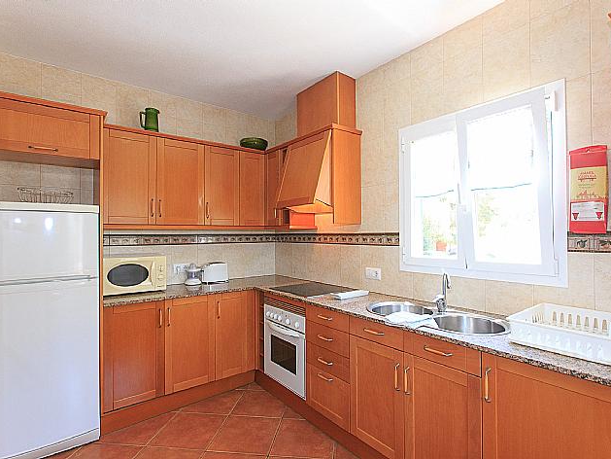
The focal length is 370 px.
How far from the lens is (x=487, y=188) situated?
7.35ft

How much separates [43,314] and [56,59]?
6.36 ft

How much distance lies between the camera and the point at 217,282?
362 cm

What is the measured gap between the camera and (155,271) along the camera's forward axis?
3073 mm

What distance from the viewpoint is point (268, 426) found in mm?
2761

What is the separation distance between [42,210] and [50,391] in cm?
114

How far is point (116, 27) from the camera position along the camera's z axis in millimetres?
2432

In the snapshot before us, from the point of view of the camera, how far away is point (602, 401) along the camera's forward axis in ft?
4.20

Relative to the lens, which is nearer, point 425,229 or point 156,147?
point 425,229

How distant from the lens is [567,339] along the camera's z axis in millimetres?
1494

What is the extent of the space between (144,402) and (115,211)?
1.49 meters

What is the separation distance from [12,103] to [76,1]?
2.54 feet

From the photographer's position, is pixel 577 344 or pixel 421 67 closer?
pixel 577 344

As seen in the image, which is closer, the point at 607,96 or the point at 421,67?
the point at 607,96

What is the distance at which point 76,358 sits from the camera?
248 centimetres

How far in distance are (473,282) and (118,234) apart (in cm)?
287

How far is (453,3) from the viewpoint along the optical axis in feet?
7.07

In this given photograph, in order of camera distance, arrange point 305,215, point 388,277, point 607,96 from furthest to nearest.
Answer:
1. point 305,215
2. point 388,277
3. point 607,96

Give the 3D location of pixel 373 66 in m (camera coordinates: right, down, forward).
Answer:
(0.55, -1.31, 2.97)

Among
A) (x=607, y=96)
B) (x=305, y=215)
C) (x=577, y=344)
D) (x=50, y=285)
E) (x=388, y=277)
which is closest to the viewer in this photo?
(x=577, y=344)

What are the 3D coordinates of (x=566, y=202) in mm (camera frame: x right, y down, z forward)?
(1350, -138, 1871)

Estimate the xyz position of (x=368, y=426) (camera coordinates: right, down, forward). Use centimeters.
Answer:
(38, 119, 222)

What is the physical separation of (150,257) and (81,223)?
64cm
